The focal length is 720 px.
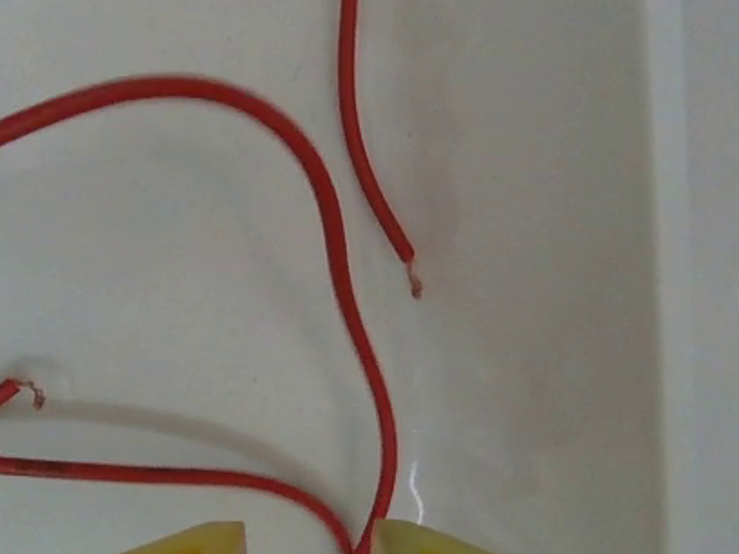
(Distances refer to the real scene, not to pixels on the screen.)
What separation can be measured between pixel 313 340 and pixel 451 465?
0.044m

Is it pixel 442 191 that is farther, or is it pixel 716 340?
pixel 716 340

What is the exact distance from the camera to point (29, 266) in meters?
0.123

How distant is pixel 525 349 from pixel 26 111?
0.372 ft

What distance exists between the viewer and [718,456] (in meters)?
0.186

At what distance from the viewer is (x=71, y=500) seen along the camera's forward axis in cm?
12.9

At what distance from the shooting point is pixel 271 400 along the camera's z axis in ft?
0.461

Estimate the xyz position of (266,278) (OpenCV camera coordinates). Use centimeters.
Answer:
(-2.0, 0.0, 13.8)

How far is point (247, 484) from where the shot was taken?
0.458 feet

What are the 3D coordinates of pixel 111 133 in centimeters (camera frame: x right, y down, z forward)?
(-4.6, -2.6, 12.5)

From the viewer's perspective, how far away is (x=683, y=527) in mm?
185

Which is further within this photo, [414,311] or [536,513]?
[536,513]

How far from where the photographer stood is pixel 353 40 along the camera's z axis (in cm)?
13.7

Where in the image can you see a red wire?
(349, 411)

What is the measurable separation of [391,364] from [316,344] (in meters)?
0.016

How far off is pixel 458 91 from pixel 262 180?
0.045 m

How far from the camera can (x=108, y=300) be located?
0.128 m

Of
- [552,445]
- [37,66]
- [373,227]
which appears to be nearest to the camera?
[37,66]
